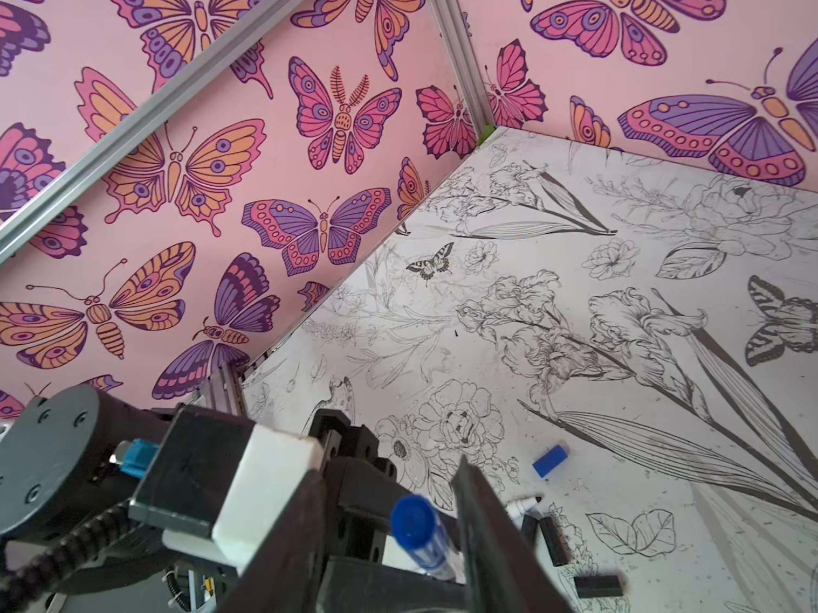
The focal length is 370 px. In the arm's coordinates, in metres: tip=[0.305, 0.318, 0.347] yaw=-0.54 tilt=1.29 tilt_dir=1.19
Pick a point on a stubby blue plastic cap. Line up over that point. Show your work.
Stubby blue plastic cap: at (414, 520)
Spot straight below the gripper: (400, 499)
Offset right in the image ≈ 0.003 m
Offset up in the image ≈ -0.005 m
Image right, in the arm's axes = (cos(yaw), sin(yaw)) = (cos(-0.54), sin(-0.54)) = (0.858, -0.514)
Image up, in the arm's axes = (-sin(yaw), cos(yaw)) = (0.514, 0.858)
Move = offset right × image right + offset up × image up = 0.003 × (0.858, -0.514) + (-0.005) × (0.514, 0.858) = (0.000, -0.006) m
Target = tip + move = (0.305, 0.318) + (0.000, -0.006) = (0.305, 0.312) m
Distance to move = √(0.000² + (-0.006)²) = 0.006 m
Lined up before moving (within 0.02 m)? 0.006 < 0.02, so yes
